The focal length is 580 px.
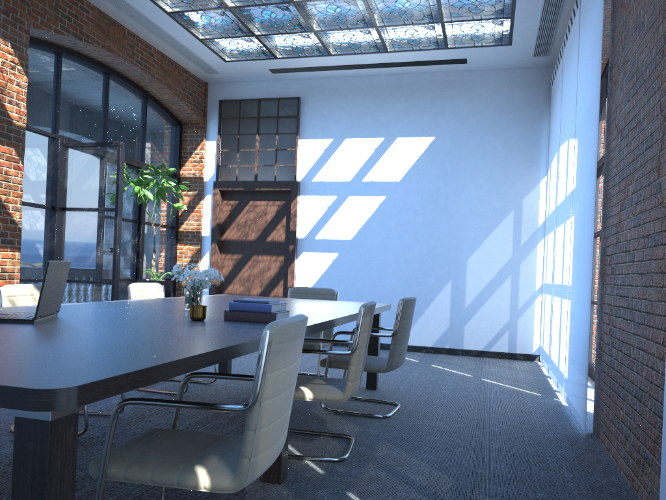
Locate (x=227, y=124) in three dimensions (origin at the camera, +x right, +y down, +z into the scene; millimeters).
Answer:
(-1641, -2315, 9001)

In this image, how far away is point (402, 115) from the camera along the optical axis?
27.3 ft

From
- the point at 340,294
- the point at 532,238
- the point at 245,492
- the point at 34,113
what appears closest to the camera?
the point at 245,492

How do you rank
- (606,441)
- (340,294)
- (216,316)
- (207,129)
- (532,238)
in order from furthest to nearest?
1. (207,129)
2. (340,294)
3. (532,238)
4. (606,441)
5. (216,316)

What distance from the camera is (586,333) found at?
4.19 m

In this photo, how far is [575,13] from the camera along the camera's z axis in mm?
5736

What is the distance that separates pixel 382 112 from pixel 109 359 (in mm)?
7336

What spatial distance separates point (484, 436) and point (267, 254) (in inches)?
217

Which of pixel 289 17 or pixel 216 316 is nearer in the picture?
pixel 216 316

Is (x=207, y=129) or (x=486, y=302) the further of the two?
(x=207, y=129)

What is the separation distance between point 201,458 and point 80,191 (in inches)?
215

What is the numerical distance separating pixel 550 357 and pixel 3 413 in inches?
210

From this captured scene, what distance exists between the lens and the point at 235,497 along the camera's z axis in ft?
9.04

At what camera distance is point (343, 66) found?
9002mm

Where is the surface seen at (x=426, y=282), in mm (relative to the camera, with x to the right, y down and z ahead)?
(1331, 131, 8220)

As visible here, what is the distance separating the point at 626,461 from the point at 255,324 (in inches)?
86.3

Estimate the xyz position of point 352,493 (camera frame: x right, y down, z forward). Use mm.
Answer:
(95, 1094, 2858)

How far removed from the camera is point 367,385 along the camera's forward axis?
5.46 m

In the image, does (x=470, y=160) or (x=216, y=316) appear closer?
(x=216, y=316)

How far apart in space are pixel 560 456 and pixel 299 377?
5.63 ft

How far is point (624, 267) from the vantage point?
345 centimetres

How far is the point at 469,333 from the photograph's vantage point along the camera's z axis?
26.4 ft

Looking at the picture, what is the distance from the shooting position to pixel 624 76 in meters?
3.67
